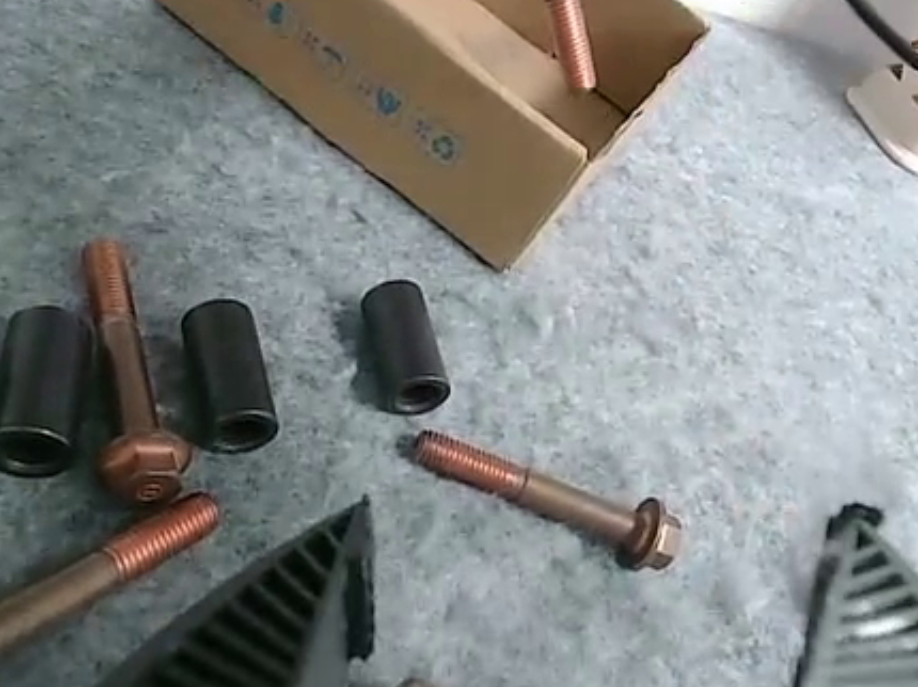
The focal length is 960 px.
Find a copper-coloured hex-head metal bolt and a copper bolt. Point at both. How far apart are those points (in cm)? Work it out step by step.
Copper-coloured hex-head metal bolt: at (643, 532), depth ~ 25.6 cm
Copper bolt: at (564, 5), depth ~ 26.3 cm
Offset across the image ~ 14.4 cm
Depth offset = 26.3 - 25.6 = 0.7 cm
Straight-line distance = sqrt(offset across the image**2 + depth offset**2) = sqrt(14.4**2 + 0.7**2) = 14.4 cm
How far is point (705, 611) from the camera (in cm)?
26.3
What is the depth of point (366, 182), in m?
0.314
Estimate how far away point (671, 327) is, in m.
0.340
